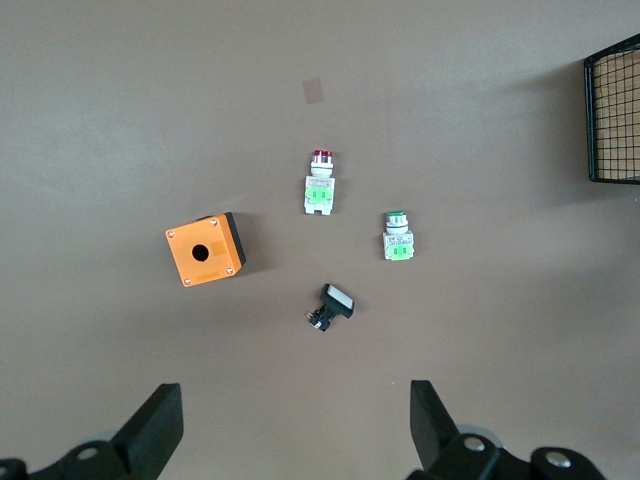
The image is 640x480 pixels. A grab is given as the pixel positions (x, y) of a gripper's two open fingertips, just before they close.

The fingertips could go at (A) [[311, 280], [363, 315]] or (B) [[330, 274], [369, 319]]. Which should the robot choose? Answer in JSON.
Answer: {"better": "A", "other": "slips"}

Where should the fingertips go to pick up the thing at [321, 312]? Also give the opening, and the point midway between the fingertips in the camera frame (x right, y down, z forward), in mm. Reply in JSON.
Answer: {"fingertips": [[311, 279], [350, 325]], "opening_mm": 88, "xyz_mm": [11, 83, 549]}

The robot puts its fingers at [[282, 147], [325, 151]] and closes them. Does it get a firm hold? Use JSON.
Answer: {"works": false, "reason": "finger_hits_object"}

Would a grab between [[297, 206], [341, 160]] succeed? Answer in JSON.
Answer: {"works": true}

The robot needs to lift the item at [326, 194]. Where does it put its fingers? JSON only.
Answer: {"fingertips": [[299, 180], [342, 183]]}

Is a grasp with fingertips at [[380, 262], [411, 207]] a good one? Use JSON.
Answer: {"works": true}

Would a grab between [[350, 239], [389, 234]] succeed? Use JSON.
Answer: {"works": false, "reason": "finger_hits_object"}

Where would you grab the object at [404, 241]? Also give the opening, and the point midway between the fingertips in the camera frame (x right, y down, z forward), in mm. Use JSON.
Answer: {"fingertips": [[374, 236], [417, 231]], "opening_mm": 57, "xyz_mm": [99, -14, 528]}

